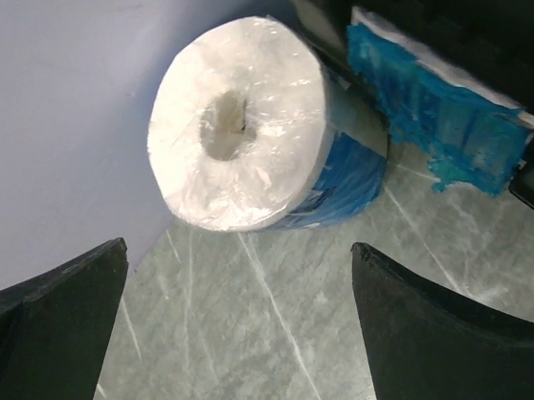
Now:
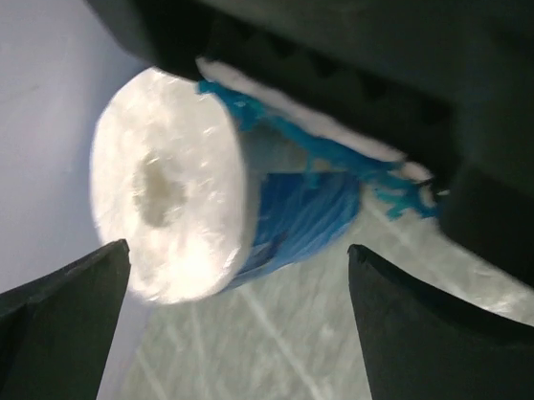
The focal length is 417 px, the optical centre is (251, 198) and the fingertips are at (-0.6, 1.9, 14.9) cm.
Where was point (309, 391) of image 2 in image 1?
[292, 351]
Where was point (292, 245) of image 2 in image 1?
[330, 204]
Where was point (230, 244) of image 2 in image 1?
[293, 184]
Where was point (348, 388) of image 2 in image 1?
[331, 351]
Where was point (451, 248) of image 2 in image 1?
[456, 238]
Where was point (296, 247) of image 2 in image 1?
[330, 208]
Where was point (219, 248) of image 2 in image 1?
[283, 185]
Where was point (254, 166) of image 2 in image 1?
[333, 121]
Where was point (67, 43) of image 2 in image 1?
out of view
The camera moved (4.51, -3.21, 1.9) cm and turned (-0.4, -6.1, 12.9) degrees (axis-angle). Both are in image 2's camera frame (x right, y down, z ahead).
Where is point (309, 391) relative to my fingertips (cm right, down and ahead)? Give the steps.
Same point in image 1: (292, 351)
Lens distortion: small
Without the rotation = (292, 351) rotated by (0.4, 6.1, -12.9) degrees = (371, 333)
Shift in x = 371 − 309 = 62 px
Pixels from centre = 371 − 251 = 120 px
Depth = (focal length × move right − pixels from centre × move ahead) ÷ shift = (417 × 4.51 − 120 × 1.9) ÷ 62 = (1880.67 − 228) ÷ 62 = 1652.67 ÷ 62 = 26.7 cm
Right of the camera ≈ 3.7 cm
Down from the camera ≈ 12.5 cm
From the fingertips = (right, down, depth) − fingertips = (3.7, 12.5, 26.7) − (-0.6, 1.9, 14.9) = (4.3, 10.6, 11.8) cm
Between the fingers? no
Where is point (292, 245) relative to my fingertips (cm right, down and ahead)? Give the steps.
Same point in image 1: (330, 204)
Lens distortion: small
Without the rotation = (330, 204) rotated by (0.4, 6.1, -12.9) degrees = (376, 178)
Shift in x = 376 − 292 = 84 px
Pixels from centre = 376 − 251 = 125 px
Depth = (focal length × move right − pixels from centre × move ahead) ÷ shift = (417 × 4.51 − 125 × 1.9) ÷ 84 = (1880.67 − 237.5) ÷ 84 = 1643.17 ÷ 84 = 19.6 cm
Right of the camera = (x − centre x) × depth ÷ focal length = (292 − 251) × 19.6 ÷ 417 = 1.9 cm
Down from the camera = (y − centre y) × depth ÷ focal length = (245 − 198) × 19.6 ÷ 417 = 2.2 cm
From the fingertips = (right, down, depth) − fingertips = (1.9, 2.2, 19.6) − (-0.6, 1.9, 14.9) = (2.5, 0.3, 4.7) cm
Between the fingers? no
